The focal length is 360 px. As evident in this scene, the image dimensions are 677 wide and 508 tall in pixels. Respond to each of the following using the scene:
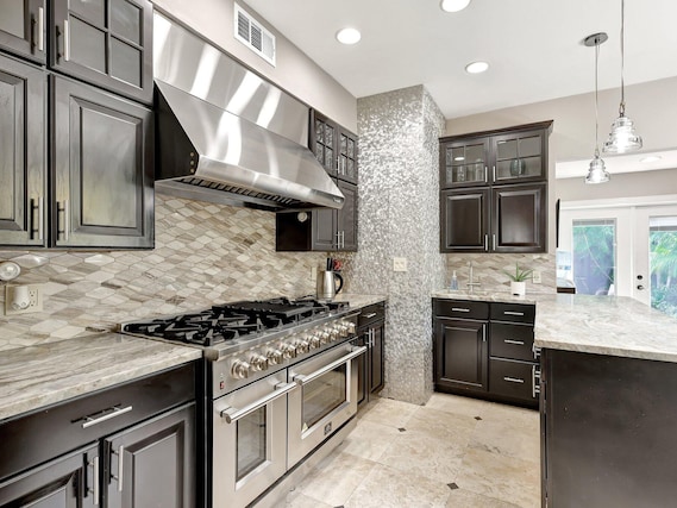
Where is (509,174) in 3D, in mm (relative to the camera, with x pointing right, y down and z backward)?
(1683, -782, -3491)

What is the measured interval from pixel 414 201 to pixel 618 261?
3.59 meters

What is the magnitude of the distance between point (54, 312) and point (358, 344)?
6.40 feet

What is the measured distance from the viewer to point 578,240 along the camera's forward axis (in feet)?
16.8

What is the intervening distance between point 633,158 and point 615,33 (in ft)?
6.87

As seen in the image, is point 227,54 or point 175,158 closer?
point 175,158

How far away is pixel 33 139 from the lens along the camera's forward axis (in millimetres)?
1230

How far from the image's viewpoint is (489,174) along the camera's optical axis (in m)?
3.56

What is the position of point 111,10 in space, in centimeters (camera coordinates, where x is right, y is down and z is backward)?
(-92, -99, -146)

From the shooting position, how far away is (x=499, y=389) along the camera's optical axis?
3.22m

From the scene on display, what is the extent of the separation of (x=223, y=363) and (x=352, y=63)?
253 cm

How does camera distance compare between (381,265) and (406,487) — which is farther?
(381,265)

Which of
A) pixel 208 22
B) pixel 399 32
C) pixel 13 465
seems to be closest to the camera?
pixel 13 465

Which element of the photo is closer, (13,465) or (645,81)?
(13,465)

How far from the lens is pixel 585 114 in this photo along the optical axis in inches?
134

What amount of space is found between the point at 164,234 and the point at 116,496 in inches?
50.1

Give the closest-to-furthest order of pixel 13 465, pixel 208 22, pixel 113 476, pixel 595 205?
pixel 13 465
pixel 113 476
pixel 208 22
pixel 595 205

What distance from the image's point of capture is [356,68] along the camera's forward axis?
9.84 feet

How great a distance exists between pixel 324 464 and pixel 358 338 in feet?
2.95

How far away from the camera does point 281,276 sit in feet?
9.85

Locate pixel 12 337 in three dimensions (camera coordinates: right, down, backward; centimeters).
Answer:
(-132, 34, -147)

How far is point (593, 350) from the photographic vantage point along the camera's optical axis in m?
1.48

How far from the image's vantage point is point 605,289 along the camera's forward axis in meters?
4.99
